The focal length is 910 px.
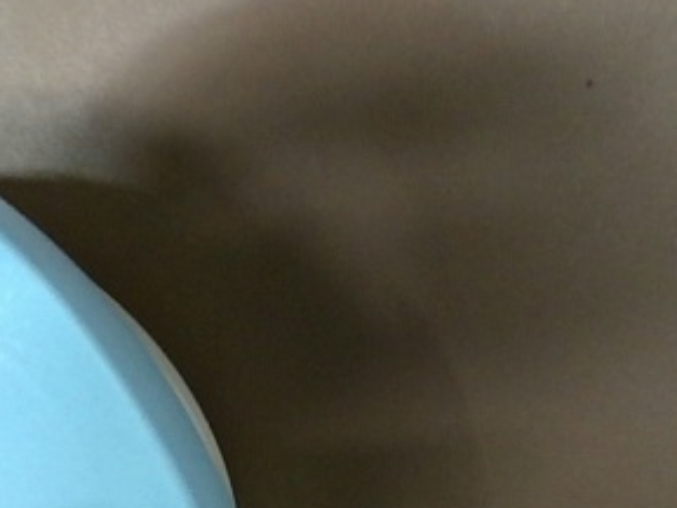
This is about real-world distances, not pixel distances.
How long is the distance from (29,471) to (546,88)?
145mm

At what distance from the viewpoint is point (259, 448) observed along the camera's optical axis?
0.252 m

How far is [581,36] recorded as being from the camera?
204 millimetres

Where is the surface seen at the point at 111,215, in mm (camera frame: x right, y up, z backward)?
(-62, 10, -250)

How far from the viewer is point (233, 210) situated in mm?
241

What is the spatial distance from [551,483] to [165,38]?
0.486 feet

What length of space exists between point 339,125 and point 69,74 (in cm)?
7.2

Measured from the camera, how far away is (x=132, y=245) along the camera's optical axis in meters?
0.251

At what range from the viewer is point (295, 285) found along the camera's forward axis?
24.2 cm

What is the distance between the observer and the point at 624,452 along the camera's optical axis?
224 mm

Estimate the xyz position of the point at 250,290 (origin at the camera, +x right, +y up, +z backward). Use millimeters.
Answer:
(-24, -10, -246)

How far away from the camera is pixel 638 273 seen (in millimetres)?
213

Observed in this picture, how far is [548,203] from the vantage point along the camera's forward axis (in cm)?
21.8

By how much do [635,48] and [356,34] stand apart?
6.3 centimetres

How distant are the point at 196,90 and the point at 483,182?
2.95 inches

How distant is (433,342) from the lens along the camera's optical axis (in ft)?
0.768

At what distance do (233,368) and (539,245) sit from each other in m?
0.089

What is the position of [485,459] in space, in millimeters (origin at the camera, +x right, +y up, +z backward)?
(39, -54, -235)
